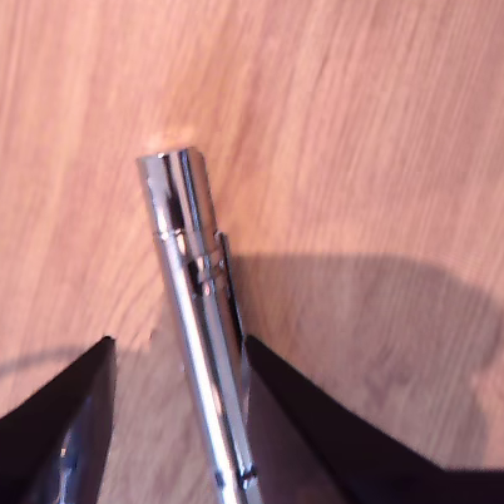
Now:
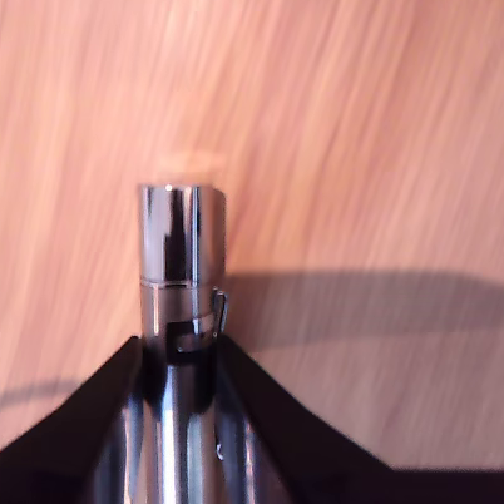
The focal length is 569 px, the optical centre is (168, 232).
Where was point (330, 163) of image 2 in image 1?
[321, 86]
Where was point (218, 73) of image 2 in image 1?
[226, 8]
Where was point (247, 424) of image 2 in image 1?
on the gripper
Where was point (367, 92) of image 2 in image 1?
[352, 24]
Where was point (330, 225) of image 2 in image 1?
[320, 139]
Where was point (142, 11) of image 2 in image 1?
out of view
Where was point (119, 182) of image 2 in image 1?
[139, 106]
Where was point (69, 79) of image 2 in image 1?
[94, 14]
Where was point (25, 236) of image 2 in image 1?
[55, 155]
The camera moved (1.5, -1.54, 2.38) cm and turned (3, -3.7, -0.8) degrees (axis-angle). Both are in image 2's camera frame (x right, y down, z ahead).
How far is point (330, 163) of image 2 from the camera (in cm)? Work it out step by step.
Match in image 1: (321, 86)
Lens distortion: small
With the camera's turn undone = (321, 86) rotated by (-3, 3.7, 0.8) degrees = (361, 117)
Disparity in y = 117 - 163 = -46 px
Pixels from centre = 117 - 232 = -115 px
Depth = (focal length * move down - pixels from centre * move ahead) / disparity = (569 * (-1.54) - (-115) * 2.38) / (-46) = (-876.26 - (-273.7)) / (-46) = -602.56 / (-46) = 13.1 cm
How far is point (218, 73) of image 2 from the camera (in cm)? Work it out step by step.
Match in image 1: (226, 8)
Lens distortion: small
With the camera's turn undone = (226, 8) rotated by (-3, 3.7, 0.8) degrees = (265, 41)
Disparity in x = 265 - 218 = 47 px
Pixels from centre = 265 - 168 = 97 px
Depth = (focal length * move right - pixels from centre * move ahead) / disparity = (569 * 1.5 - 97 * 2.38) / 47 = (853.5 - 230.86) / 47 = 622.64 / 47 = 13.2 cm
